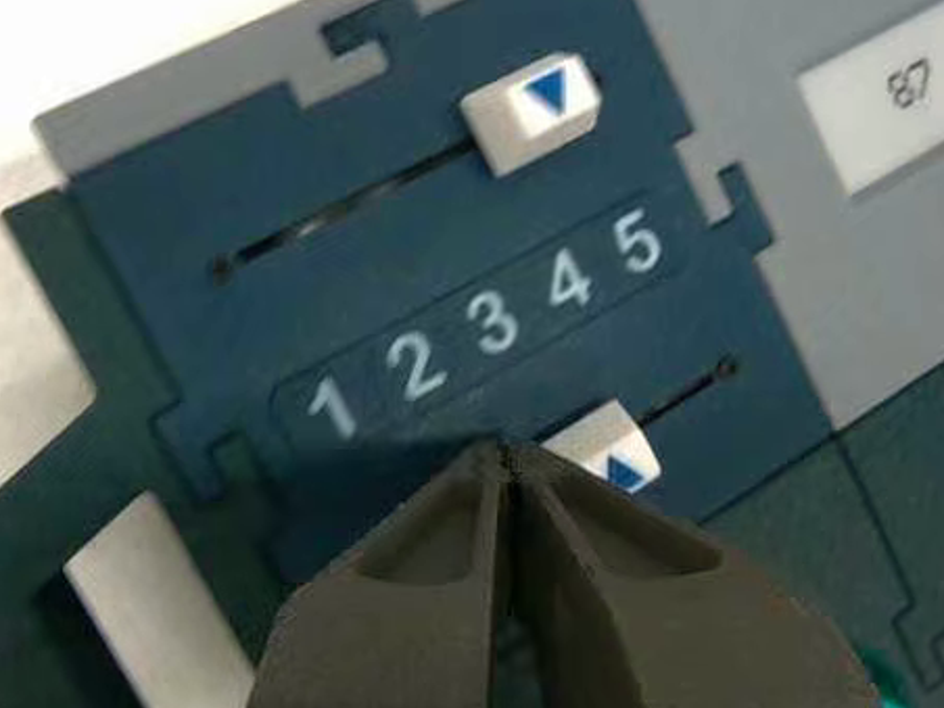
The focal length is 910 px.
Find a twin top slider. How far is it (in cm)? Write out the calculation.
Position in the image: (533, 113)
Edges: (477, 140), (594, 81)
Size in pixels = √((594 - 477)² + (140 - 81)²) = 131 px
True size ≈ 2.0 cm
Depth = focal length · true size / size in pixels = 910 · 2.0 / 131 = 13.9 cm
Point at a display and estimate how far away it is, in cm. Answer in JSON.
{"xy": [913, 88], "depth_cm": 17.5}
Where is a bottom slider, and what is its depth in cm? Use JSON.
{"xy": [612, 443], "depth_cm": 14.9}
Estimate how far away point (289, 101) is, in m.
0.14
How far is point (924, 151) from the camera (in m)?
0.17
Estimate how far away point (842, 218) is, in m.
0.17
